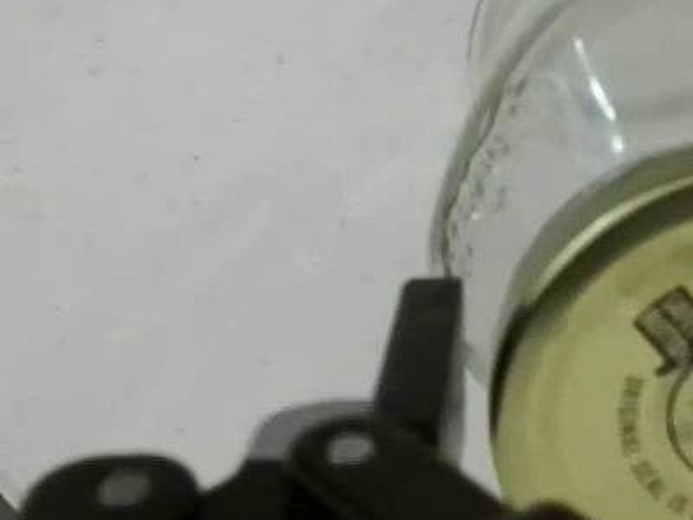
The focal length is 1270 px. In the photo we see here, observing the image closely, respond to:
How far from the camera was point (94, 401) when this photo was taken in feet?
1.29

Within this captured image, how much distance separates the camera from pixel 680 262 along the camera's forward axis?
148 mm

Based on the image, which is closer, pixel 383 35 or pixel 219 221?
pixel 383 35

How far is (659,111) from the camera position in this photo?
0.17 meters

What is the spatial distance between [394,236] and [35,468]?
137 mm

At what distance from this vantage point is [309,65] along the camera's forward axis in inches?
13.01

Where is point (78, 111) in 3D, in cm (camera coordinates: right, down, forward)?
(-6.8, -3.9, 34.8)

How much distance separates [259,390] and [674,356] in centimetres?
24.0

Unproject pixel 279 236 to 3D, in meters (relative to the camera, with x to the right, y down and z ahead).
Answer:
(-0.017, -0.007, 0.356)

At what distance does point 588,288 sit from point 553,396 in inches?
0.59

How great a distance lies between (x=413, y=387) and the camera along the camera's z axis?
0.428ft

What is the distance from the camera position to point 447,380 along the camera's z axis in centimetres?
13.2

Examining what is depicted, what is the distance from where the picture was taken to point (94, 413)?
1.296ft

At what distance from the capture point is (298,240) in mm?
356

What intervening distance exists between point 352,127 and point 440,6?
0.135ft

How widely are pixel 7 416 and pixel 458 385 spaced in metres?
0.29

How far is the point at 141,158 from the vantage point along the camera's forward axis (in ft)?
1.15

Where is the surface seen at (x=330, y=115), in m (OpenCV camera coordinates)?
(-0.004, -0.038, 0.336)
